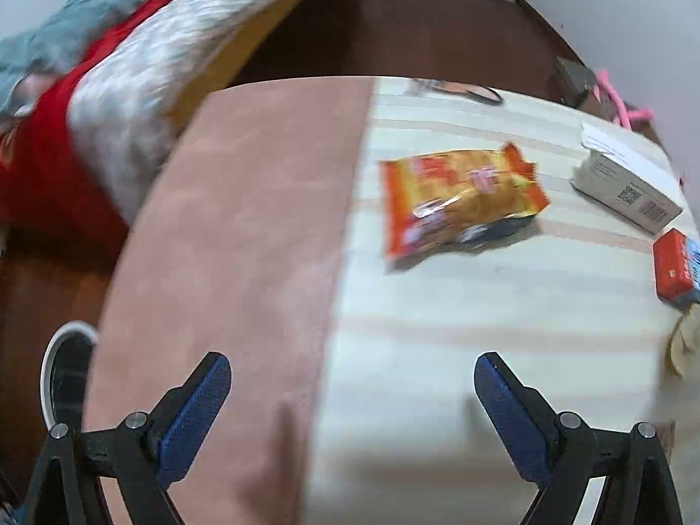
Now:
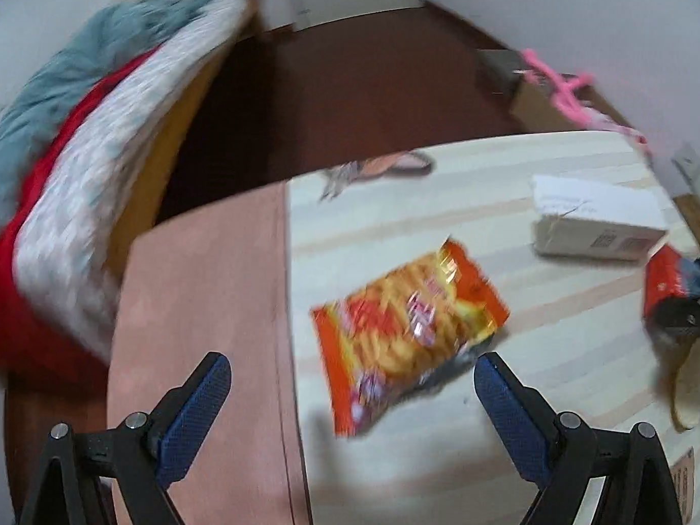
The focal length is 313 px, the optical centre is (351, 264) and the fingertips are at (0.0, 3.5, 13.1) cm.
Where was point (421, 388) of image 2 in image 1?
[465, 243]
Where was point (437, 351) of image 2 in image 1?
[488, 208]
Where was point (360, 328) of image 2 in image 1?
[425, 176]
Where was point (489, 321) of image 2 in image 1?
[531, 207]
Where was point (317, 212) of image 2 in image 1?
[399, 101]
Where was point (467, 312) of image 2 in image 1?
[520, 183]
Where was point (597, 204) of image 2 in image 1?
[630, 160]
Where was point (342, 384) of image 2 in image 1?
[403, 212]
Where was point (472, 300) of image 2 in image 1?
[525, 176]
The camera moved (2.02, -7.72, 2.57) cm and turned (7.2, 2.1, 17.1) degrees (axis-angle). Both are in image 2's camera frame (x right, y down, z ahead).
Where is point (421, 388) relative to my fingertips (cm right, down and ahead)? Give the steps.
In image 1: (465, 243)
Lens distortion: too large to triangulate
Depth ≈ 16.5 cm
Right of the camera ≈ 4.0 cm
Down from the camera ≈ 7.0 cm
From the fingertips = (right, down, depth) - fingertips = (4.0, 7.0, 16.5) - (0.0, 3.5, 13.1) = (4.0, 3.5, 3.4) cm
Between the fingers? no
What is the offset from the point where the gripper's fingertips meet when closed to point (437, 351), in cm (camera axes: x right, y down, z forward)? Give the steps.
In image 1: (488, 208)
Lens distortion: too large to triangulate
Depth ≈ 14.8 cm
Right of the camera ≈ 4.3 cm
Down from the camera ≈ 4.3 cm
From the fingertips = (right, down, depth) - fingertips = (4.3, 4.3, 14.8) - (0.0, 3.5, 13.1) = (4.3, 0.8, 1.7) cm
Between the fingers? maybe
